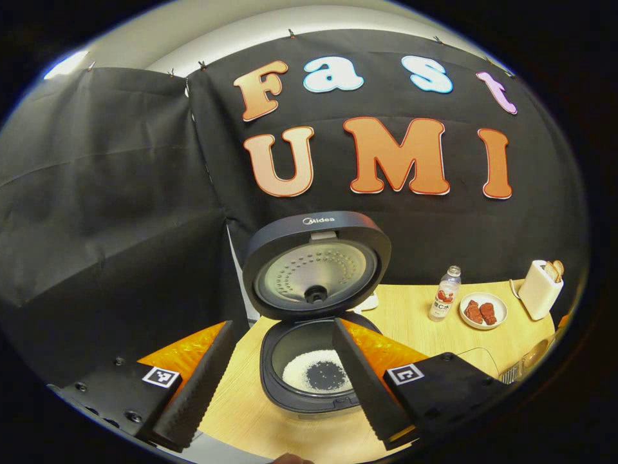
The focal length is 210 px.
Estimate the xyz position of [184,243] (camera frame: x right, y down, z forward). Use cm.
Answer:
(-54.3, 6.0, 78.3)

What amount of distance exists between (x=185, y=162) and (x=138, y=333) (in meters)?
0.92

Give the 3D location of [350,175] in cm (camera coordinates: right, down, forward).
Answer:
(16.4, -24.4, 75.7)

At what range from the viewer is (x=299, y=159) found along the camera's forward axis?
32.18 inches

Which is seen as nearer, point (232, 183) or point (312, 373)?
point (312, 373)

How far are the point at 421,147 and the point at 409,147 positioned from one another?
4.9 cm

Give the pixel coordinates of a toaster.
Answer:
(540, 290)

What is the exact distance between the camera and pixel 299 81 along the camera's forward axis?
685 mm

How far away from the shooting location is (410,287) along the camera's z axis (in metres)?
0.73

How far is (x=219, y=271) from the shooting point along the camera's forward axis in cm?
103.6

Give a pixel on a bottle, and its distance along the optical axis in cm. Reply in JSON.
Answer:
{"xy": [445, 294], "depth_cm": 45.8}

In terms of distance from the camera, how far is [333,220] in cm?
25.4

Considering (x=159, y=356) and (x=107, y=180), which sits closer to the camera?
(x=159, y=356)

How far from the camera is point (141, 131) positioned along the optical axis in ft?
1.89

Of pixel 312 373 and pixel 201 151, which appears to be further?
pixel 201 151

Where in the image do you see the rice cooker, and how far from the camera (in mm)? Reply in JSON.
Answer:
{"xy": [313, 361], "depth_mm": 373}

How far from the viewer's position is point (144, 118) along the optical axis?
0.58 m

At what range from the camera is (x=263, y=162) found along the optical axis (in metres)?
0.90

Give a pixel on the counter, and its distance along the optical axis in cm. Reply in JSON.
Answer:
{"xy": [416, 322], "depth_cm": 51.4}

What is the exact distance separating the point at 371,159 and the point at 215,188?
831 mm

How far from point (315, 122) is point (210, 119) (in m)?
0.64
